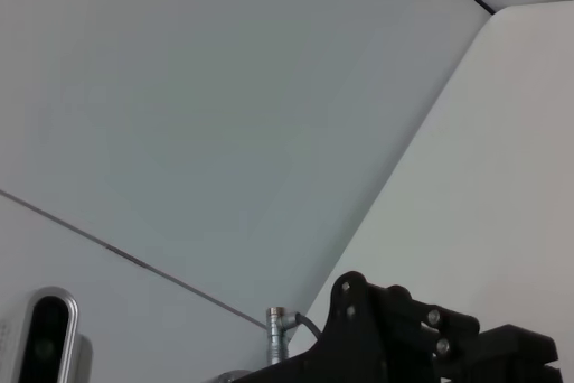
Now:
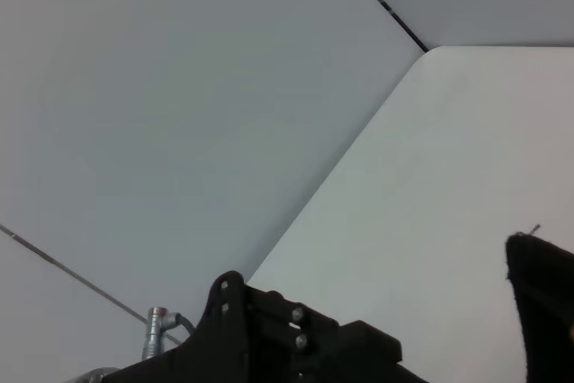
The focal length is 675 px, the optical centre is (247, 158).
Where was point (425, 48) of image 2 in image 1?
[492, 11]
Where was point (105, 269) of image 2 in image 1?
[197, 268]
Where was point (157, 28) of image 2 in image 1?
[219, 29]
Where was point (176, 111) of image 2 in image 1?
[246, 108]
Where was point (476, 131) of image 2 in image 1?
[556, 91]
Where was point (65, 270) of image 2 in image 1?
[159, 273]
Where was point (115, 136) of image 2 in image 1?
[191, 139]
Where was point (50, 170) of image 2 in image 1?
[134, 180]
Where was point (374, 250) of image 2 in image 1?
[462, 224]
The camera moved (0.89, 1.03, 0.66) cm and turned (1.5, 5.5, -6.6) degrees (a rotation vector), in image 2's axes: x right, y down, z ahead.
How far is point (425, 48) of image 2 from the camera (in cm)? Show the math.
Match in image 1: (492, 11)
Lens distortion: small
Corrected for the turn = (492, 11) rotated by (-1.5, -5.5, 6.6) degrees = (434, 58)
Shift in y = 58 − 48 = 10 px
Pixels from centre = 58 − 158 = -100 px
Depth = (focal length × move down − pixels from centre × move ahead) ÷ shift = (675 × 1.03 − (-100) × 0.66) ÷ 10 = (695.25 − (-66)) ÷ 10 = 761.25 ÷ 10 = 76.1 cm
